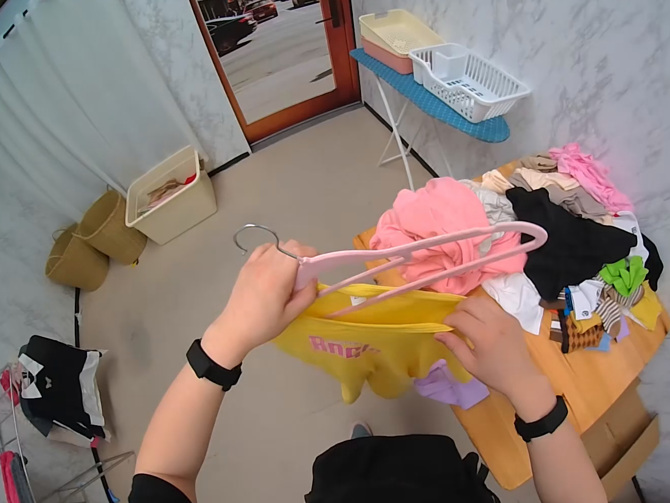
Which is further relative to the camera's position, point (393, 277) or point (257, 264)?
point (393, 277)

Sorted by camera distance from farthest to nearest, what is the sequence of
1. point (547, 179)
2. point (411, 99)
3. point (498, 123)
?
point (411, 99), point (498, 123), point (547, 179)

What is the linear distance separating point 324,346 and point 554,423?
1.087ft

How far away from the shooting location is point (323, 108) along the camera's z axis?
2.165 metres

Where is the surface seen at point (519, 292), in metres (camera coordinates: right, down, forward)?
(0.434, 0.092, 0.638)

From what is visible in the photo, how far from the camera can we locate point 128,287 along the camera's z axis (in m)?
1.824

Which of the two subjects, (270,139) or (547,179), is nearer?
(547,179)

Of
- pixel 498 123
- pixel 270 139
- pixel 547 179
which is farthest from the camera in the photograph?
pixel 270 139

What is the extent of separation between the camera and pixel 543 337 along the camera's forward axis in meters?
0.596

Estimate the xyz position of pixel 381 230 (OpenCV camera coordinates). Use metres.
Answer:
(0.113, -0.051, 0.751)

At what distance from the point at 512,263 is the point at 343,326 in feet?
1.608

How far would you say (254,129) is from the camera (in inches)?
81.10

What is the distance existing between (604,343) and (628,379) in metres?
0.142

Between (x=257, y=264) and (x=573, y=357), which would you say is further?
(x=573, y=357)

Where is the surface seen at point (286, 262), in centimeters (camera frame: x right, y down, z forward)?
(-4.7, 1.0, 30.1)

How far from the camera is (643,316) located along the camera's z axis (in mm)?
514

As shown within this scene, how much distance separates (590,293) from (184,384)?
81.3cm

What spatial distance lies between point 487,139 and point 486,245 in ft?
1.430

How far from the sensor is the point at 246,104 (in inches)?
75.80

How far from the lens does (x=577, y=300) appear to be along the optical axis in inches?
22.09

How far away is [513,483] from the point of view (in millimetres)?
459

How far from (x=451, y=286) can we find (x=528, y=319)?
208mm

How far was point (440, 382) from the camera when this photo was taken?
59.6cm
